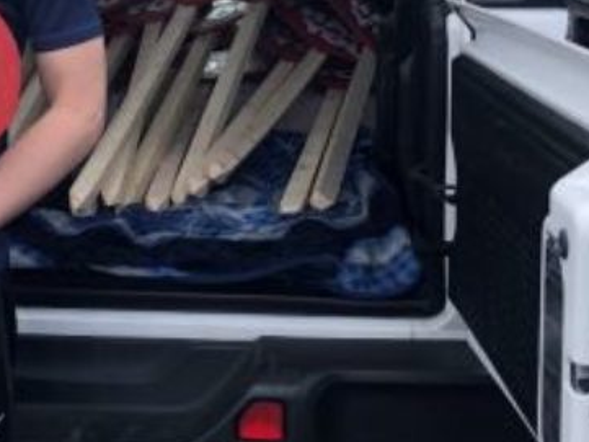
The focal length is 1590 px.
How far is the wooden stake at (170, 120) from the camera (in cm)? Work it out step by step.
Endpoints: (212, 36), (124, 206)
Physical size ≈ 44.6 cm
Size in pixels = sqrt((212 - 124)^2 + (206 - 36)^2) = 191 px
Depth = focal length * physical size / size in pixels = 1590 * 44.6 / 191 = 371.3 cm
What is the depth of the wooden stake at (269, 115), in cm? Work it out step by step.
Endpoints: (317, 51), (206, 183)
Physical size ≈ 40.1 cm
Size in pixels = sqrt((317 - 206)^2 + (183 - 51)^2) = 172 px
Depth = focal length * physical size / size in pixels = 1590 * 40.1 / 172 = 370.7 cm
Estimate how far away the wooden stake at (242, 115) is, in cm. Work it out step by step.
Endpoints: (290, 61), (189, 189)
Physical size ≈ 40.1 cm
Size in pixels = sqrt((290 - 189)^2 + (189 - 61)^2) = 163 px
Depth = focal length * physical size / size in pixels = 1590 * 40.1 / 163 = 391.2 cm
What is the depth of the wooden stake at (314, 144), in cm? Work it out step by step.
Endpoints: (336, 89), (288, 214)
Physical size ≈ 29.0 cm
Size in pixels = sqrt((336 - 288)^2 + (214 - 89)^2) = 134 px
Depth = focal length * physical size / size in pixels = 1590 * 29.0 / 134 = 344.1 cm
